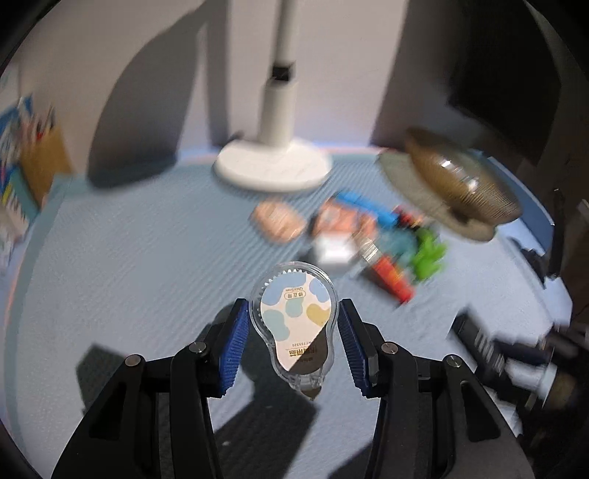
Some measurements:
the correction tape width, estimated:
0.04 m.
closer one (the correction tape, the blue desk mat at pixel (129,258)):
The correction tape.
distance the correction tape at pixel (295,324) to the blue desk mat:
0.17 m.
